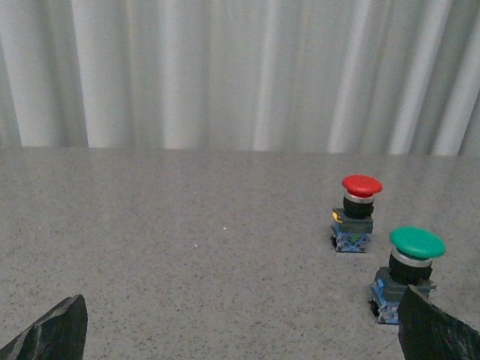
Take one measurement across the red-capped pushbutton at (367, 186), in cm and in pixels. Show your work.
Physical size ≈ 3.6 cm
Edges: (344, 186), (382, 186)
Apparent size = 382 - 344 = 38 px
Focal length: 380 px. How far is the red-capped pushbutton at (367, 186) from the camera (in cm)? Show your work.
Depth = focal length × physical size / apparent size = 380 × 3.6 / 38 = 36.0 cm
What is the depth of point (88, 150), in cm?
68.9
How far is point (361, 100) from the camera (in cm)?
65.8
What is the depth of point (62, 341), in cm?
8.3
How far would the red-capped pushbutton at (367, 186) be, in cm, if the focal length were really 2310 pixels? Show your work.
Depth = focal length × physical size / apparent size = 2310 × 3.6 / 38 = 218.8 cm
